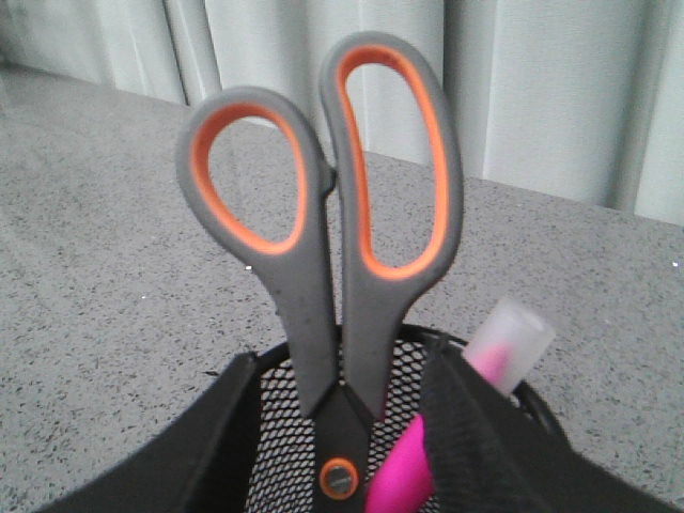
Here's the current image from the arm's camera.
Between the spot at pixel (28,31) and the spot at pixel (492,341), what's closest to the camera?

The spot at pixel (492,341)

Could you estimate how far the spot at pixel (25,21) is from the camera?

32.1 in

How far is the spot at pixel (159,50) from me, looking through this camera?

23.7 in

Estimate the distance from the camera to the spot at pixel (144,57).

24.8 in

camera to the spot at pixel (162,284) distance pls

12.9 in

How far apart are the spot at pixel (25,21) and the spot at pixel (28,31) in real space, point to point?

0.6 in

How much is the distance from the spot at pixel (144,57) to the spot at pixel (159,50)?

1.5 in

